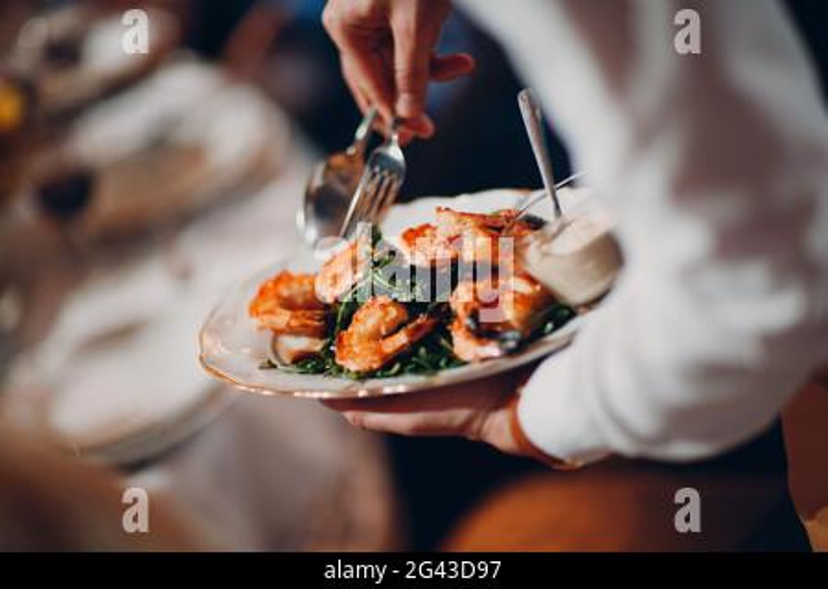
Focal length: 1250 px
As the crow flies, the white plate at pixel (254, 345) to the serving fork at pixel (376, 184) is 13.4 cm.
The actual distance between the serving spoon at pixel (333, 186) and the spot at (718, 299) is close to 36.2 cm.
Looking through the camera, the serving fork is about 82.6 cm away.
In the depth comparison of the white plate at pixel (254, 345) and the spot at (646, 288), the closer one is the spot at (646, 288).
